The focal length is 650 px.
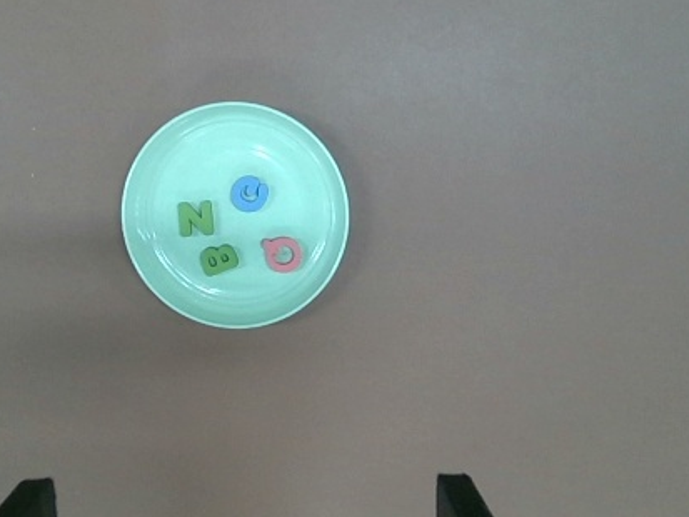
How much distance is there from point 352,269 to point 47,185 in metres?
0.29

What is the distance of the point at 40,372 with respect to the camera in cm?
60.0

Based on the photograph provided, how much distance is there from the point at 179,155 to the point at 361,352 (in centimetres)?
24.6

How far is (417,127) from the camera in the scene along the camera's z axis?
1.882ft

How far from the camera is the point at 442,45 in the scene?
1.843ft

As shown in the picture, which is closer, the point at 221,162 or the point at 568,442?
the point at 221,162

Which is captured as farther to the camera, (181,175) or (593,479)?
(593,479)

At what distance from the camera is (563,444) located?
2.082 ft

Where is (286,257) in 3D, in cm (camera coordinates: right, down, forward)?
(-5.4, -0.1, 58.3)

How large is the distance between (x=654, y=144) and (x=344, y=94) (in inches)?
10.82

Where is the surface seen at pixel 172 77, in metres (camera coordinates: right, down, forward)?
(-0.151, -0.159, 0.556)

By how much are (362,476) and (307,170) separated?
0.30m

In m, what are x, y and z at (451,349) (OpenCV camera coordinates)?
(0.098, 0.085, 0.612)

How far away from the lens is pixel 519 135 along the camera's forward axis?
57.9cm

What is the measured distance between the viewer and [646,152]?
23.08 inches

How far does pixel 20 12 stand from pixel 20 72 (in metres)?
0.05

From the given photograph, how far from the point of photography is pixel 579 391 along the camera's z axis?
2.050 ft

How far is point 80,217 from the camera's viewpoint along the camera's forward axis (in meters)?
0.57

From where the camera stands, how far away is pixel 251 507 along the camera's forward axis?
63.4 cm

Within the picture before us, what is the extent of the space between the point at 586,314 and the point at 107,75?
483 millimetres

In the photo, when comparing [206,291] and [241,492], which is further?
[241,492]
